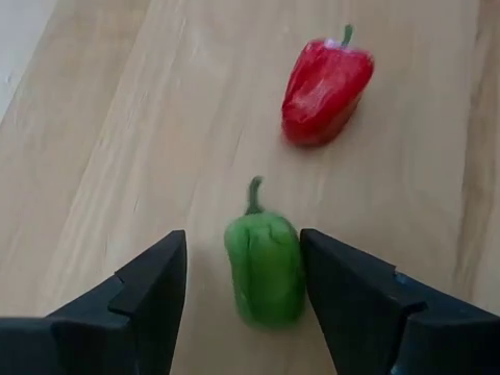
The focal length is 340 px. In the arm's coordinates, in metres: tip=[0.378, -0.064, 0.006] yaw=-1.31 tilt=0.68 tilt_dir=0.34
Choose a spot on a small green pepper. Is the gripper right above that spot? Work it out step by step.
Small green pepper: at (265, 265)
Where the gripper would land: (241, 250)
Error right in the picture ≈ 0.007 m
Error up in the picture ≈ -0.006 m
Picture right, in the arm's axes = (cos(yaw), sin(yaw)) = (cos(-1.31), sin(-1.31)) = (0.258, -0.966)
Picture up, in the arm's axes = (-sin(yaw), cos(yaw)) = (0.966, 0.258)
Move = error right × picture right + error up × picture up = 0.007 × (0.258, -0.966) + (-0.006) × (0.966, 0.258) = (-0.004, -0.008) m
New position = tip + move = (0.378, -0.064) + (-0.004, -0.008) = (0.374, -0.072) m
Distance to move = √((-0.004)² + (-0.008)²) = 0.009 m
Lined up (within 0.02 m)? 0.009 < 0.02, so yes
